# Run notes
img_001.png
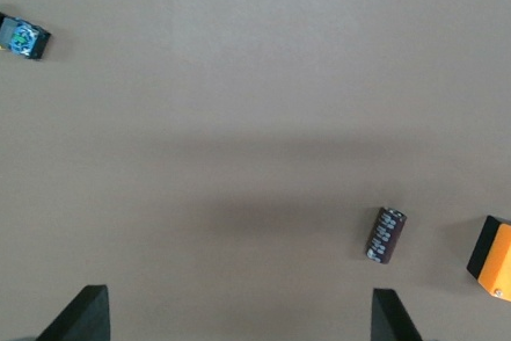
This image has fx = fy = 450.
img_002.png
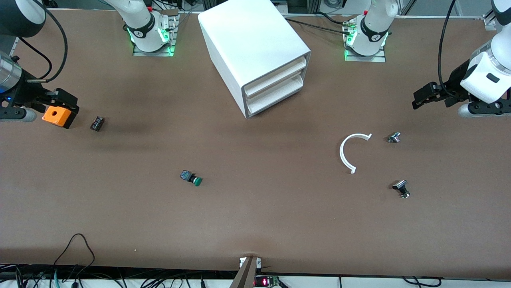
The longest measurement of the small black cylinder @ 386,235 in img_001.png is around 0.07 m.
